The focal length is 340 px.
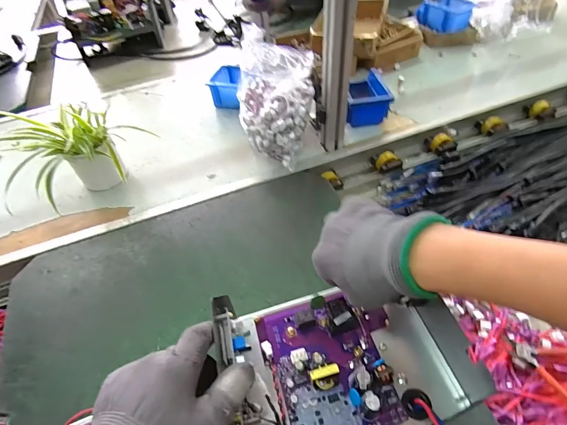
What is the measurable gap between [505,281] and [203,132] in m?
0.732

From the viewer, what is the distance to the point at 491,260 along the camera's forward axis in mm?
214

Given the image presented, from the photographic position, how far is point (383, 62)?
3.089ft

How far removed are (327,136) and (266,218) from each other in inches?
9.04

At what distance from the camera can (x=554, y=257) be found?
0.198 m

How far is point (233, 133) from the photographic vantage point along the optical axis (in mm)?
819

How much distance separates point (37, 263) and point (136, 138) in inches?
11.97

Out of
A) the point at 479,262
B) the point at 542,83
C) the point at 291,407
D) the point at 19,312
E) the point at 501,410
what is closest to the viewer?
the point at 479,262

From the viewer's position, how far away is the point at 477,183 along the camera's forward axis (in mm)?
728

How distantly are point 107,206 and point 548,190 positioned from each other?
0.910 m

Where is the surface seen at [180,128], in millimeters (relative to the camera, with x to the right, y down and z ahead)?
(-248, -201, 818)

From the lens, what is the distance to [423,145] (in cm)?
80.6

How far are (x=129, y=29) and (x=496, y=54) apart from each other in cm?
112.7

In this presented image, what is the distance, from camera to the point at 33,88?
1.027 m

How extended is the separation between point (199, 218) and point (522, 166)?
0.701 m

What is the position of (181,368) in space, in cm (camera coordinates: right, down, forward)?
(-7.3, 11.2, 24.3)

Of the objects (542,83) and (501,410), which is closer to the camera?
(501,410)

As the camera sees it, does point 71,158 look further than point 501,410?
Yes

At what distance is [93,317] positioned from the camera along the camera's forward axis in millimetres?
540

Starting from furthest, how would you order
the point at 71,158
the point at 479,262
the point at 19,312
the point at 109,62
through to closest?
1. the point at 109,62
2. the point at 71,158
3. the point at 19,312
4. the point at 479,262

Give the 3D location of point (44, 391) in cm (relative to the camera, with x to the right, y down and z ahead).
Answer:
(-33.5, 25.2, 47.8)

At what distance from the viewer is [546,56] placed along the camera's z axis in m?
1.044

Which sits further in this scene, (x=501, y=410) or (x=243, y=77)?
(x=243, y=77)
